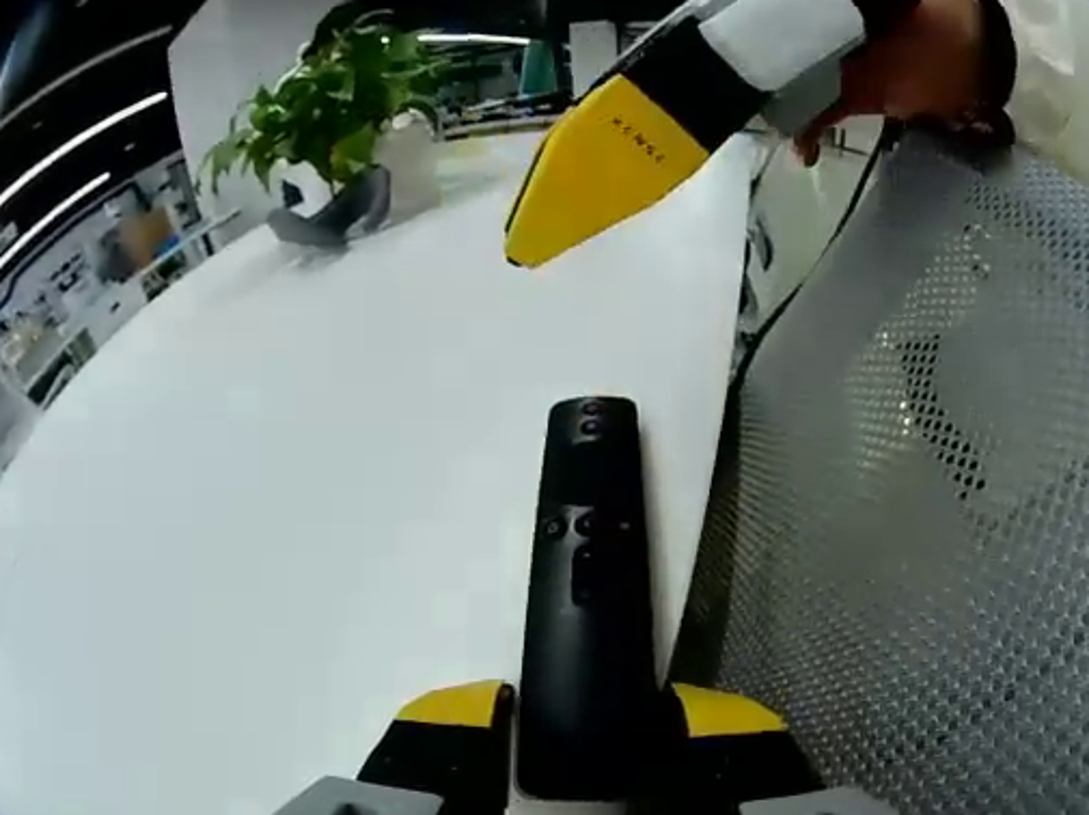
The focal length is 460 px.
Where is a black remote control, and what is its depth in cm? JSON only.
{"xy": [587, 688], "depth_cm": 10.7}
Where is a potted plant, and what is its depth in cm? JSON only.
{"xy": [309, 123], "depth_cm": 38.8}
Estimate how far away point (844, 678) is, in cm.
9.6
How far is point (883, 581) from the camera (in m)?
0.10
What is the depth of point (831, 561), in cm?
11.8
